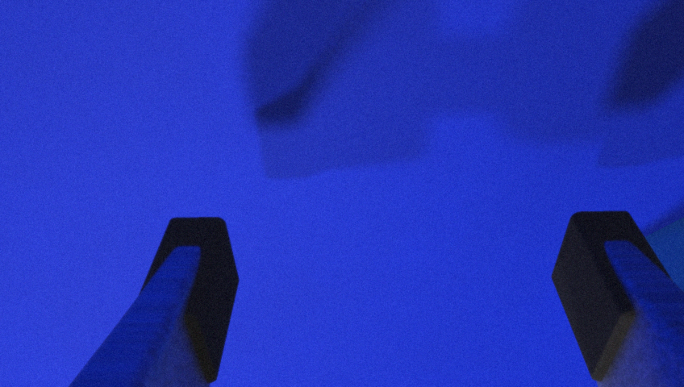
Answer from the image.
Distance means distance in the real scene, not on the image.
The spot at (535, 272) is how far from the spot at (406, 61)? 7.4 cm
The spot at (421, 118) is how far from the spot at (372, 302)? 6.2 cm
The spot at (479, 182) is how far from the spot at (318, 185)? 3.8 cm
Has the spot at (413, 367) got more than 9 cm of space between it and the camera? yes
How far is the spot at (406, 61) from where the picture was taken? 10.3 cm
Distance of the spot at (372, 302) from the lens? 15.0 cm
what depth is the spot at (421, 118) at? 11.1 cm
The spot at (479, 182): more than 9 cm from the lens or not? yes
